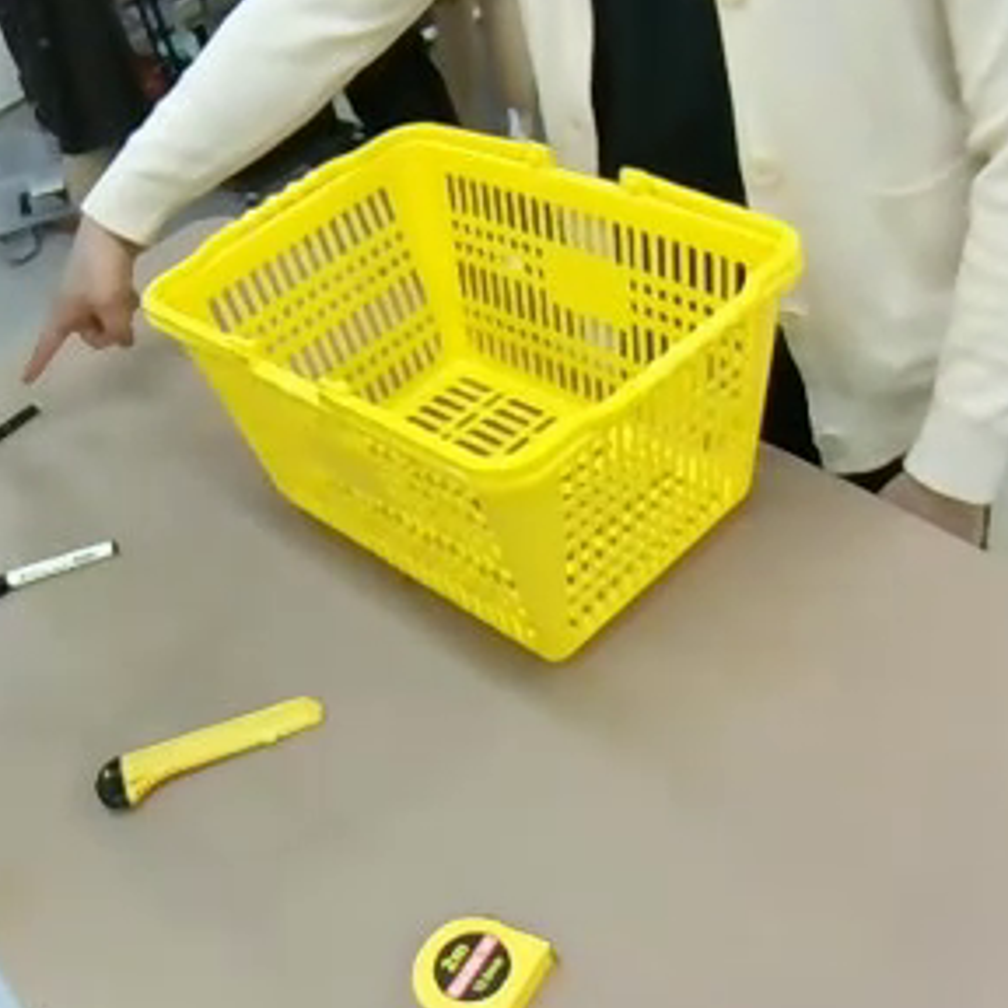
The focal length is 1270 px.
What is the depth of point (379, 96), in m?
2.300
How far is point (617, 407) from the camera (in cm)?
59.4
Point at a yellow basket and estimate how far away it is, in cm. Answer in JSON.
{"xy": [491, 358], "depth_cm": 93.1}
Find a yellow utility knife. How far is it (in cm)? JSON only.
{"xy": [127, 778], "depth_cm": 76.5}
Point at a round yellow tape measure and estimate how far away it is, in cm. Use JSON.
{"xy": [477, 974], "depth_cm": 60.5}
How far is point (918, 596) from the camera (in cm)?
69.5
